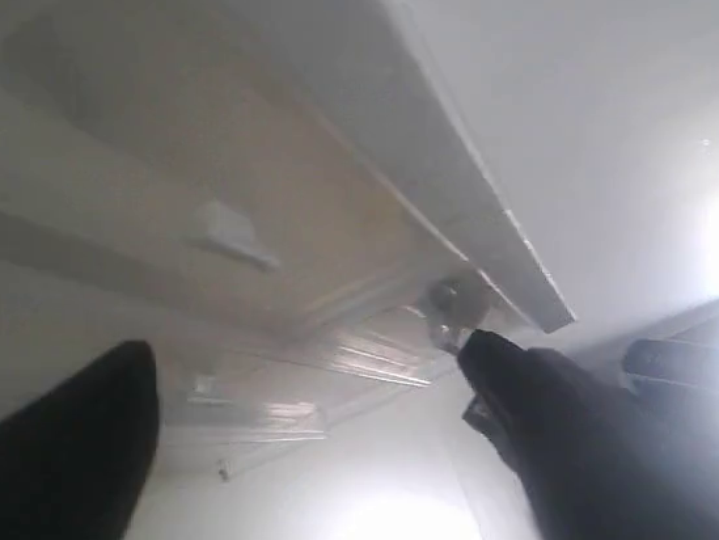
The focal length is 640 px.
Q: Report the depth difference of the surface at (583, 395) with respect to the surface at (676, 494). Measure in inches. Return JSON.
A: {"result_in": 1.0}
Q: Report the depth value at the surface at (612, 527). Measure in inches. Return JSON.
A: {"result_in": 3.5}
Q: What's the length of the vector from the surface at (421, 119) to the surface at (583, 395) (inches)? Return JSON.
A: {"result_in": 2.2}
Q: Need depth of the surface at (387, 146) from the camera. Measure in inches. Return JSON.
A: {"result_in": 4.9}
